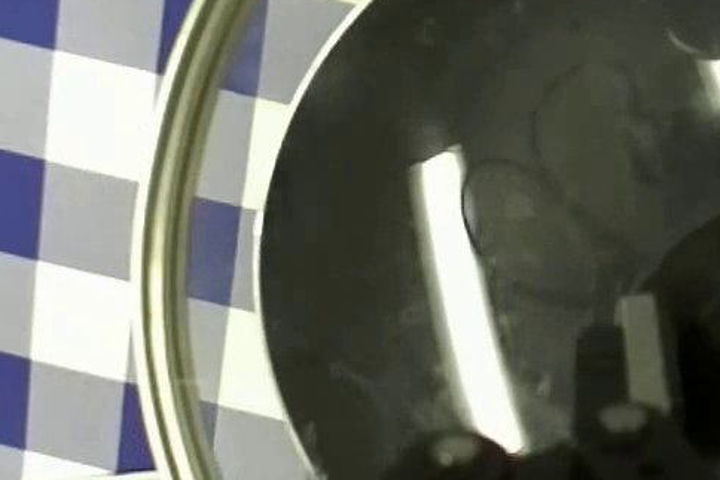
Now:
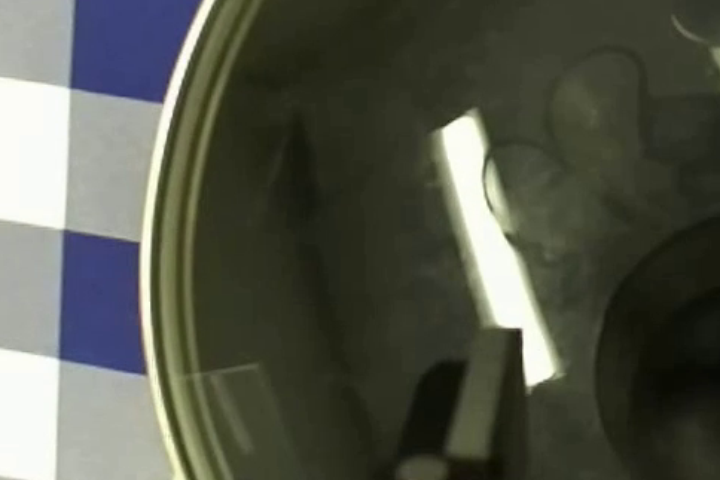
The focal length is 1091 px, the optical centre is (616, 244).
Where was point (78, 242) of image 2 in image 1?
hidden
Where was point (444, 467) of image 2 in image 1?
on the gripper
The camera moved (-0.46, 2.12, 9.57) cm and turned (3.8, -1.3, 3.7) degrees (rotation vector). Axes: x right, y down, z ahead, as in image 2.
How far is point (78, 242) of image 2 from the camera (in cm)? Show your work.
Same point in image 1: hidden, so can't triangulate
Estimated depth: about 34.1 cm
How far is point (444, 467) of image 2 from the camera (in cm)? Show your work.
Same point in image 1: it moves with the camera, so can't triangulate
Estimated depth: about 11.5 cm
